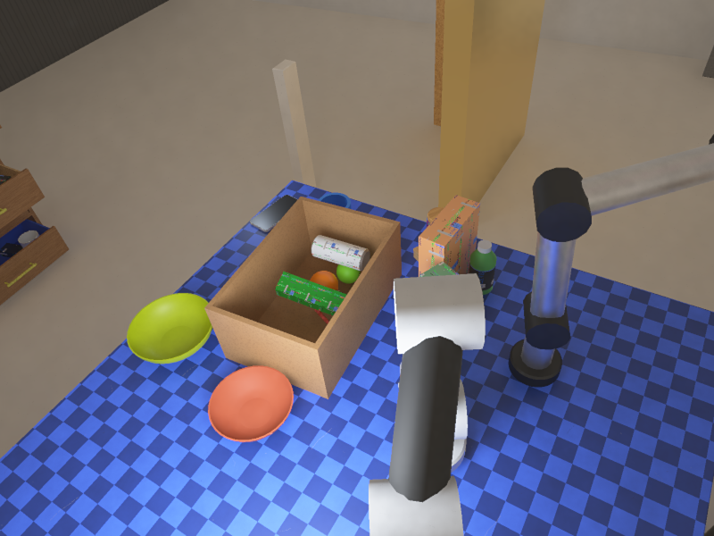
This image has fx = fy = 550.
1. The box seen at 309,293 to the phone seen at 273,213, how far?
~0.41 m
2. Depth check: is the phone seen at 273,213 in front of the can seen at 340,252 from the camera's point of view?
nope
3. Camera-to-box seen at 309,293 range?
It's about 1.22 m away.
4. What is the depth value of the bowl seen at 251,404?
I'd say 1.13 m.
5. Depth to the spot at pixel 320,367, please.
Estimated at 1.05 m.
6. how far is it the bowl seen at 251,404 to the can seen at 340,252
The distance is about 0.39 m.
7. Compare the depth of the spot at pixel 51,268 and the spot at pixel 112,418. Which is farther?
The spot at pixel 51,268 sits farther back.
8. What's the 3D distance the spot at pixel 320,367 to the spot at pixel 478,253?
Just about 0.44 m.
